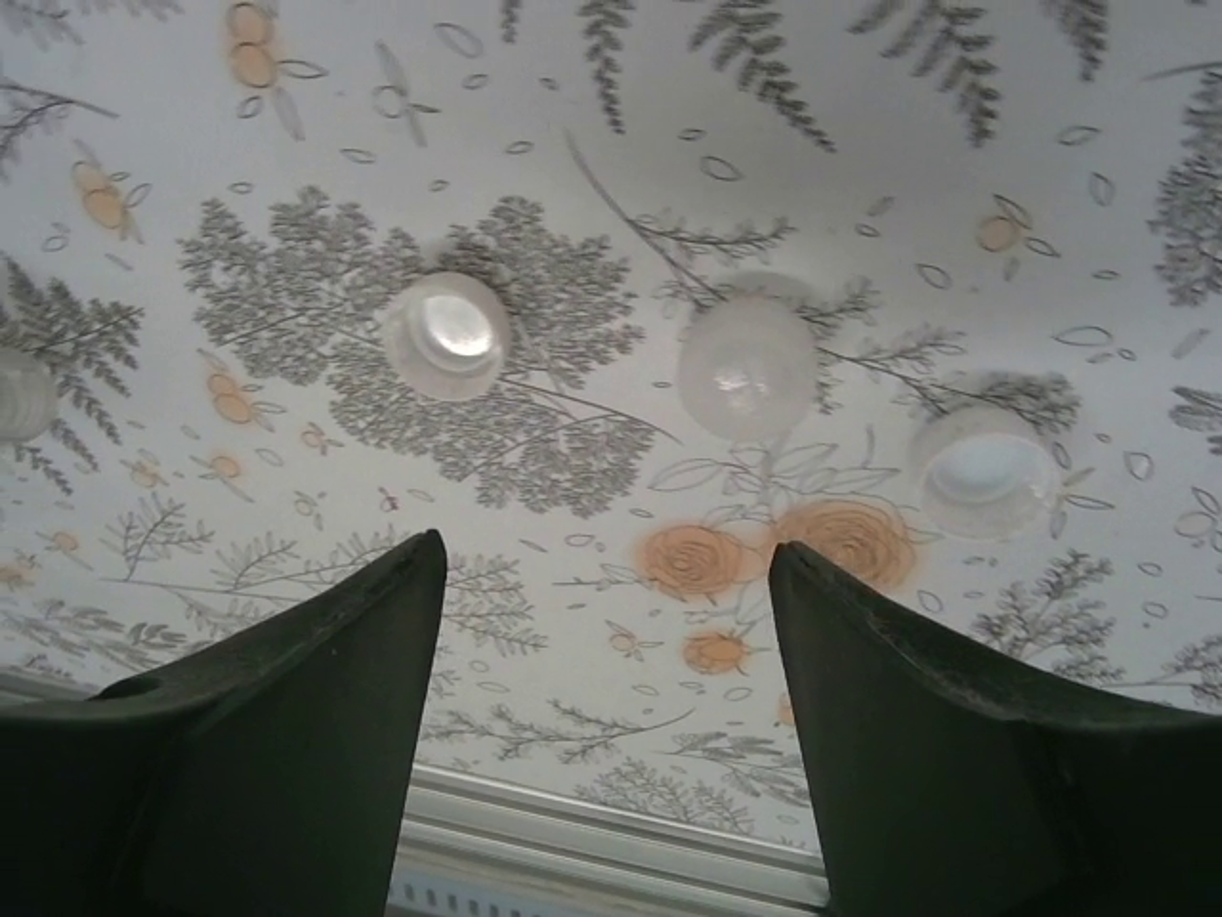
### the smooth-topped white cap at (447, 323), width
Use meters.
About 0.029 meters across.

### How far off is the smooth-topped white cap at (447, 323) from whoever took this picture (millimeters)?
Its depth is about 184 millimeters.

